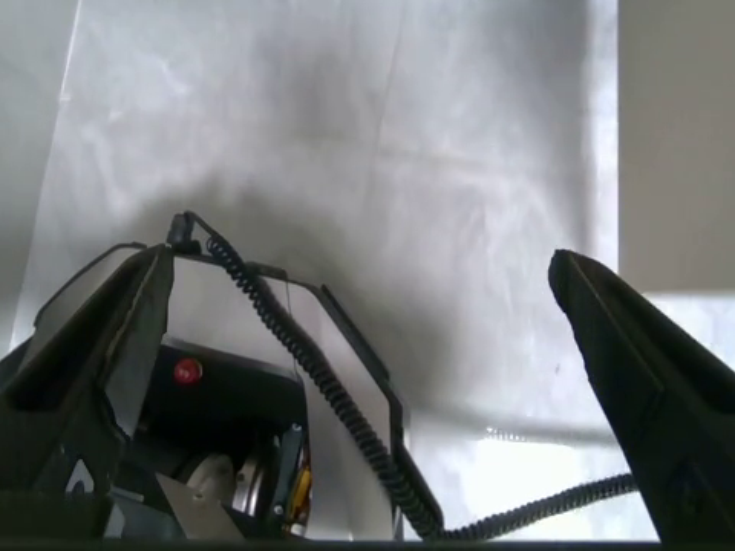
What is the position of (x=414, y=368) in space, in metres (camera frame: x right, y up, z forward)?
(0.067, -0.135, 0.743)

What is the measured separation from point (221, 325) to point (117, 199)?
424 mm

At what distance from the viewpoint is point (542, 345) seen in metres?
0.72

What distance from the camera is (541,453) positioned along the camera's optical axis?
0.72 metres

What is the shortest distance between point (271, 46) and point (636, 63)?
51.4 cm

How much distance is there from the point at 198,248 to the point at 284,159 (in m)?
0.27

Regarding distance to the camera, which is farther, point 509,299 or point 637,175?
point 509,299

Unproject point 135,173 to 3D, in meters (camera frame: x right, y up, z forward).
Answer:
(-0.387, 0.170, 0.805)

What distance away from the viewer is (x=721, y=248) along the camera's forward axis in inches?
14.62

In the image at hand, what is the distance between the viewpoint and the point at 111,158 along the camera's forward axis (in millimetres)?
812

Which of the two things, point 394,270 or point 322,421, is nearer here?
point 322,421

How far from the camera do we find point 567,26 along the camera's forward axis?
2.374ft

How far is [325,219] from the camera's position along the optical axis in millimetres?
764

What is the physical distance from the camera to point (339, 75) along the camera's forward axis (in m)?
0.77

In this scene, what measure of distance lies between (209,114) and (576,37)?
559mm

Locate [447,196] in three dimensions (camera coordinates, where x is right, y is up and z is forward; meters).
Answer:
(0.116, 0.116, 0.745)

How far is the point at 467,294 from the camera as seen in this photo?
2.423 feet

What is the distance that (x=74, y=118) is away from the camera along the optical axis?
826 mm

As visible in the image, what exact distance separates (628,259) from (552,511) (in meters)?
0.38

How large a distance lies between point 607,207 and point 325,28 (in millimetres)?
493

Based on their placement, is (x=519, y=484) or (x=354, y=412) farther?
(x=519, y=484)
